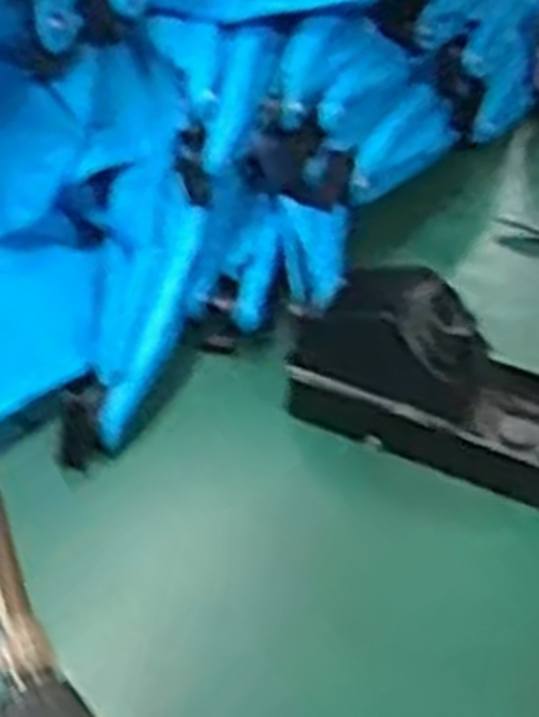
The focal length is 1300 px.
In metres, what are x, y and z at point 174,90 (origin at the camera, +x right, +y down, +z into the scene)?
(-0.054, -0.152, 0.761)

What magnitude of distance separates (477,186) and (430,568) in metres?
0.337

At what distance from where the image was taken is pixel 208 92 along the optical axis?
28.56 inches

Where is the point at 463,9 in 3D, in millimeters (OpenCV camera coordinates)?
(116, -207, 792)

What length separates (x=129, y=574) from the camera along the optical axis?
0.608 m

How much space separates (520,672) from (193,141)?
343 mm

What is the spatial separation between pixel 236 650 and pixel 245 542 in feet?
0.207

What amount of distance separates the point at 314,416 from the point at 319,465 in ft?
0.098

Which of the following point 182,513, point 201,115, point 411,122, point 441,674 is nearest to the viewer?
point 441,674

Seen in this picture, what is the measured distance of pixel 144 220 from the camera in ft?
2.396

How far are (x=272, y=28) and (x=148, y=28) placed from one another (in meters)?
0.072

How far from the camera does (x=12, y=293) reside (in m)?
0.740

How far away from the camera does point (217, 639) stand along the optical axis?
1.917 feet

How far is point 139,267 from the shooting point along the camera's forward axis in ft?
2.375

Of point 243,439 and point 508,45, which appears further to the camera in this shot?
point 508,45

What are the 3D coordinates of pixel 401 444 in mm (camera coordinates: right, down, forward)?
(68, 45, 672)

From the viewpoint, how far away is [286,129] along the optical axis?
74.1cm

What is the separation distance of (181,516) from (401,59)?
326mm

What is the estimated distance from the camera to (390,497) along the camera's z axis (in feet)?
2.166

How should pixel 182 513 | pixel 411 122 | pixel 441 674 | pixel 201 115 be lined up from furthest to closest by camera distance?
pixel 411 122 > pixel 201 115 > pixel 182 513 > pixel 441 674

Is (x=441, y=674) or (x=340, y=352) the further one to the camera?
(x=340, y=352)

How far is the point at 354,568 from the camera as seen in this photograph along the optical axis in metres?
0.620

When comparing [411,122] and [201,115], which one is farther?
[411,122]
